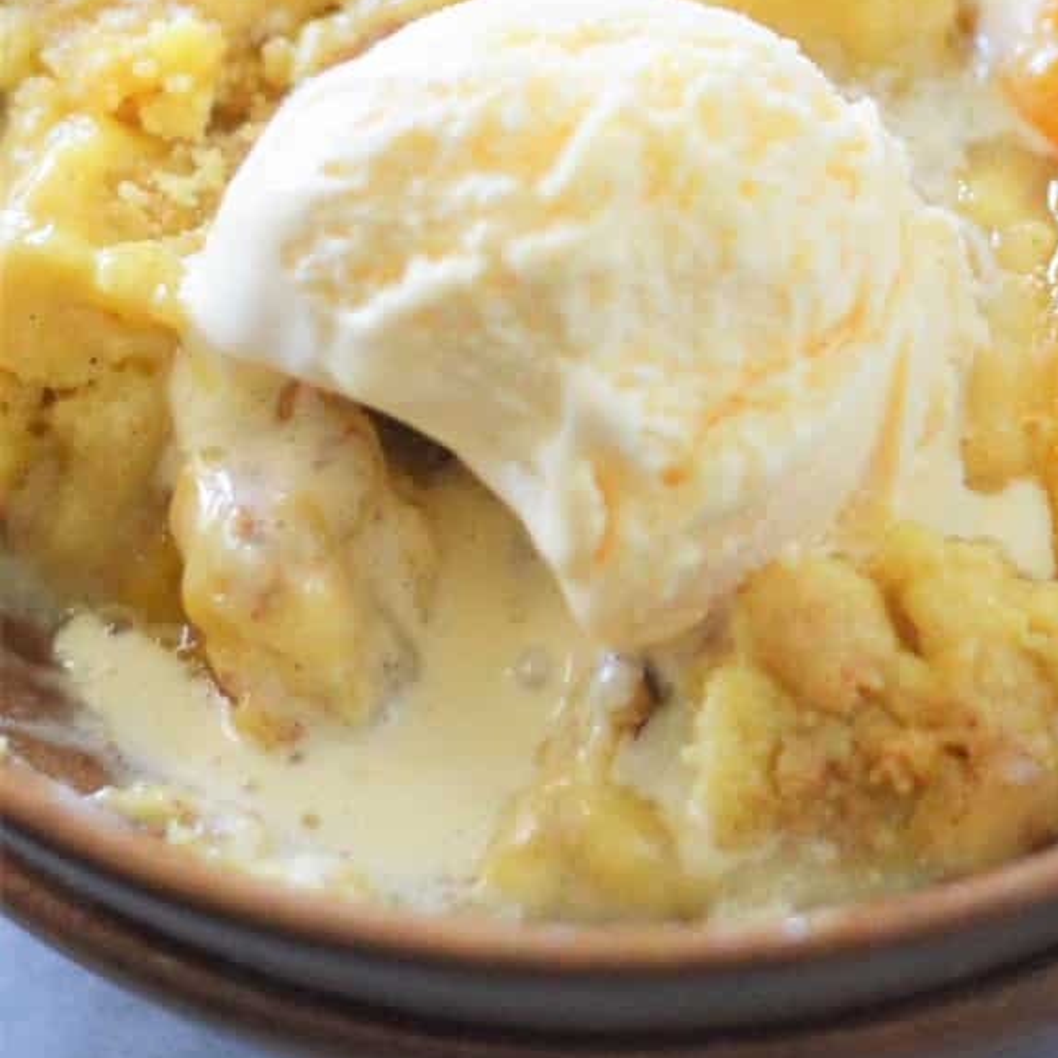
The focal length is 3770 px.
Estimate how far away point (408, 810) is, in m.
0.28
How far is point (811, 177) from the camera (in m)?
0.28
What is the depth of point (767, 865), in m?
0.27
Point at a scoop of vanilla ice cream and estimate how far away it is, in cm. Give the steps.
Location: (609, 281)
Opposite edges: (257, 152), (953, 411)
Apparent size = √((953 - 257)² + (411 - 152)²) = 743 px
Actual size ≈ 5.5 cm
Distance from the camera = focal length × actual size / apparent size = 3770 × 5.5 / 743 = 27.9 cm
